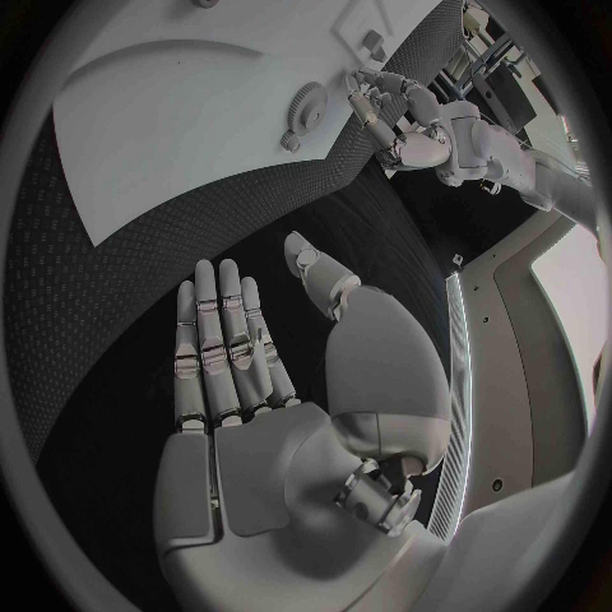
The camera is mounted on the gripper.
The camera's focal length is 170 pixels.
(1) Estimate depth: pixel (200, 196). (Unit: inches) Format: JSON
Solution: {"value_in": 6.4}
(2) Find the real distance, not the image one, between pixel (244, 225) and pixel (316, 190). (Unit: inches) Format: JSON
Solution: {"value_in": 9.8}
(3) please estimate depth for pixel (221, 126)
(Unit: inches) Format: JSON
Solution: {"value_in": 4.3}
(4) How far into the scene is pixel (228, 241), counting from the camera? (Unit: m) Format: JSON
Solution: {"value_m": 0.277}
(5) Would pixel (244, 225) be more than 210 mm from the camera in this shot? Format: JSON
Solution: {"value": true}
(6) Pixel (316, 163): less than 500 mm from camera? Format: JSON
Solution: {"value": true}
